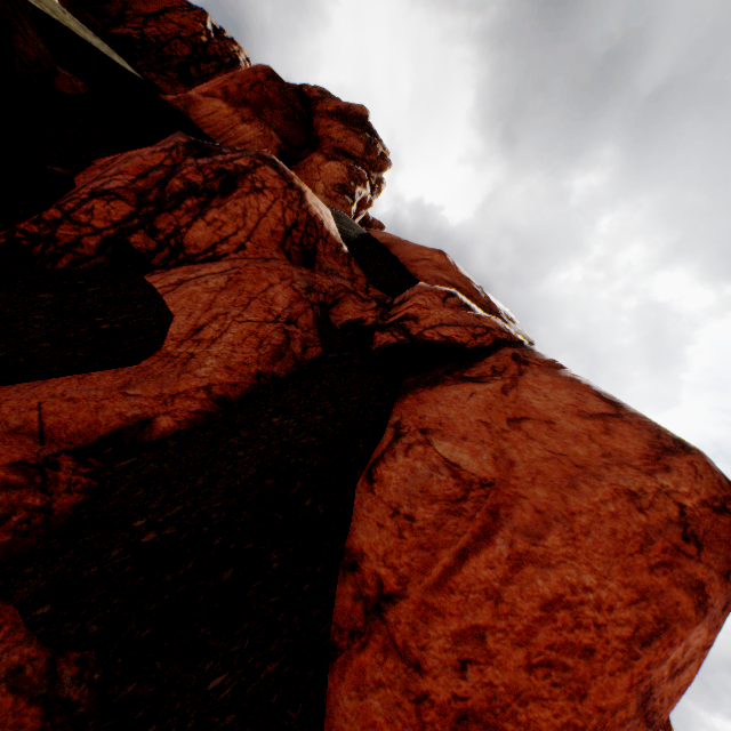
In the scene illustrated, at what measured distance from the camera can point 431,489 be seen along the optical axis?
388 centimetres

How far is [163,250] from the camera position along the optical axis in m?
6.25

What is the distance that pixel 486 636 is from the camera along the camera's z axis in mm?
3012

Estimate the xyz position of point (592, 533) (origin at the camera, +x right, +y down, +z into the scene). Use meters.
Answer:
(2.05, 1.53, 3.31)

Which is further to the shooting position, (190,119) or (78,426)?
(190,119)

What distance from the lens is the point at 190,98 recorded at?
19.1 m

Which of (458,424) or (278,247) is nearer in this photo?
(458,424)

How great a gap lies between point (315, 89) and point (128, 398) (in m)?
24.2

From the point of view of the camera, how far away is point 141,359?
4680 mm

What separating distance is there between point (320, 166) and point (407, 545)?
19.4 metres

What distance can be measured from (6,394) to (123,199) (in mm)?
3984

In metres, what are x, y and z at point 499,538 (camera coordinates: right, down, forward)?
(1.23, 1.58, 3.35)

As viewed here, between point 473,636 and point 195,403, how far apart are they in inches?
144

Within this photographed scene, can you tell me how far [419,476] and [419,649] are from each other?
1.51 meters

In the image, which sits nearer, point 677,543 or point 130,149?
point 677,543

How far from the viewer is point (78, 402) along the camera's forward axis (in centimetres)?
394

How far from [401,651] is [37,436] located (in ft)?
13.3

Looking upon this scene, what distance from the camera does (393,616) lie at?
3.24 metres

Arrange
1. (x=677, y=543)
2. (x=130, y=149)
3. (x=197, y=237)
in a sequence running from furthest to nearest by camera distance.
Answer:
(x=130, y=149)
(x=197, y=237)
(x=677, y=543)

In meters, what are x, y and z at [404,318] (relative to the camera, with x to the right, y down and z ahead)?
(0.65, -0.78, 6.02)

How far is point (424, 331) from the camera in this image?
5863 millimetres

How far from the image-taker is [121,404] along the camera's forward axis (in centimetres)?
407

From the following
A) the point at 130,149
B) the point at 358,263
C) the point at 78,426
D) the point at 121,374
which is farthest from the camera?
the point at 130,149
